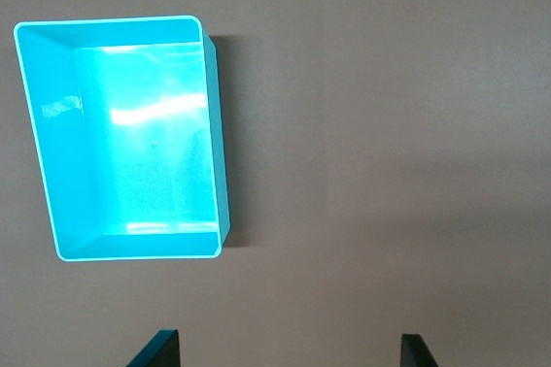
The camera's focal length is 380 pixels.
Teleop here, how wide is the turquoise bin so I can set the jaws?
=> 252 mm
